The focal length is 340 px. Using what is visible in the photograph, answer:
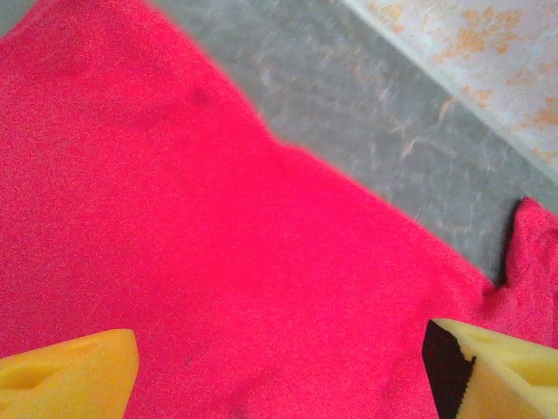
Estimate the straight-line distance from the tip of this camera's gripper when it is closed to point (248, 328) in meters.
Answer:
0.116

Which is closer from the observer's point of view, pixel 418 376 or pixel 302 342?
pixel 302 342

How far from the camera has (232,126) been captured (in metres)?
0.209

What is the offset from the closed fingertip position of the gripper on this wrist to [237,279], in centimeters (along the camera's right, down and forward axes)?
(-2.3, 0.6, 10.9)

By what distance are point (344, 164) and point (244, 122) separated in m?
0.085

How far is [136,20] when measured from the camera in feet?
0.625

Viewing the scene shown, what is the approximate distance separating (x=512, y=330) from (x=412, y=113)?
0.731 ft

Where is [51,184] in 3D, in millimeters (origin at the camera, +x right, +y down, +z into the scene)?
(-108, -12, 164)

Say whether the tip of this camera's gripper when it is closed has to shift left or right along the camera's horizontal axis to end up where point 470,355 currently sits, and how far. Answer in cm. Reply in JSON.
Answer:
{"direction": "right", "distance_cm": 4.1}

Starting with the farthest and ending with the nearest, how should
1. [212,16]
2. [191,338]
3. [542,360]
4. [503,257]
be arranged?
[503,257] > [212,16] > [191,338] > [542,360]

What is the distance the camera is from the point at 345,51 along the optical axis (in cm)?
26.9

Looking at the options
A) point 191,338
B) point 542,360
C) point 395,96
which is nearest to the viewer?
point 542,360

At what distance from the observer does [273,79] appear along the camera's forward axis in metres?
0.233

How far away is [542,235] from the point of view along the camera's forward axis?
35.5cm

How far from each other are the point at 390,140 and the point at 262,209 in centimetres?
13.5

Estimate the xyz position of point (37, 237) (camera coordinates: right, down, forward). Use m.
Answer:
(-0.111, 0.013, 0.159)

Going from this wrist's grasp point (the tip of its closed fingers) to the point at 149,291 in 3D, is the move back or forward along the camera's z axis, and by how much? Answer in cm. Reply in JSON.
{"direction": "forward", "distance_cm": 8.6}

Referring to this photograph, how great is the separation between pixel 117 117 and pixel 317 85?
0.142 meters

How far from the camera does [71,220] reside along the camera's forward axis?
16.6 cm

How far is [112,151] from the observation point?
178mm

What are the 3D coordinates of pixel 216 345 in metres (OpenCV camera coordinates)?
(-0.033, 0.076, 0.193)

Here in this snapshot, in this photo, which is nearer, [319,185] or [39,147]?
[39,147]

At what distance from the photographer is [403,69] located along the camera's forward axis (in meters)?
0.300

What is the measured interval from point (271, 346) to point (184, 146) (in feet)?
0.426

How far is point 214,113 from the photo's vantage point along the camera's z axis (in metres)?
0.205

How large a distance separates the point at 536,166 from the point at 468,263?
0.192 m

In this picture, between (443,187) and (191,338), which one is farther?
(443,187)
